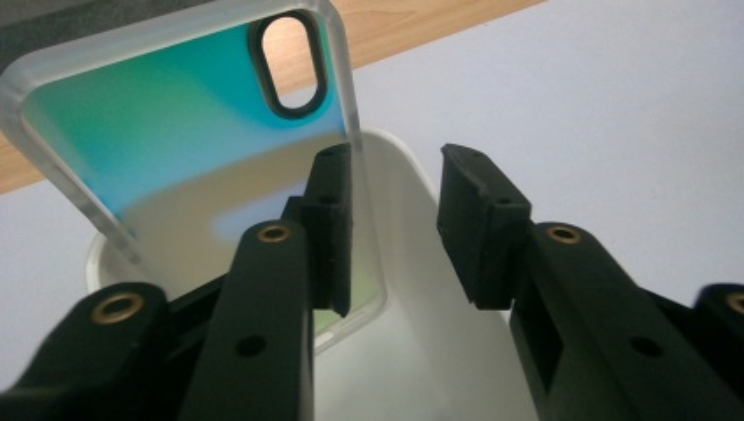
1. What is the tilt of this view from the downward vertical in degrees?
25 deg
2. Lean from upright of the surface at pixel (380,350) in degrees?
88 deg
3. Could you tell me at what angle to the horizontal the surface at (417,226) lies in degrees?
86 deg
